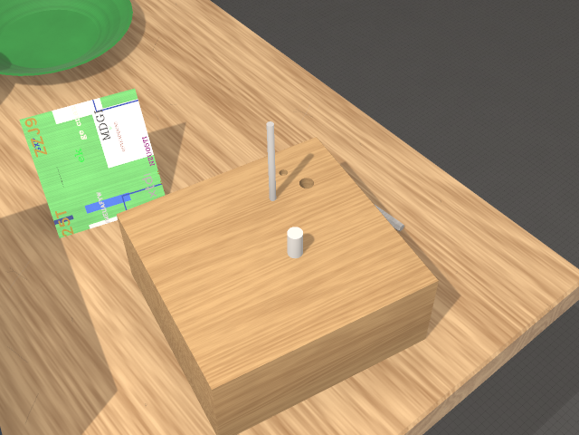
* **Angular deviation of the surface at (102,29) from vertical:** 63°
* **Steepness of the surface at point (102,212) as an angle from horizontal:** 60°
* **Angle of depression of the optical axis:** 48°
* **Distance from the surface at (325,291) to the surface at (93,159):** 20.5 cm
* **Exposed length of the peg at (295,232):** 1.8 cm
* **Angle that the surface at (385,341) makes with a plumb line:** 0°
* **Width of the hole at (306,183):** 1.0 cm
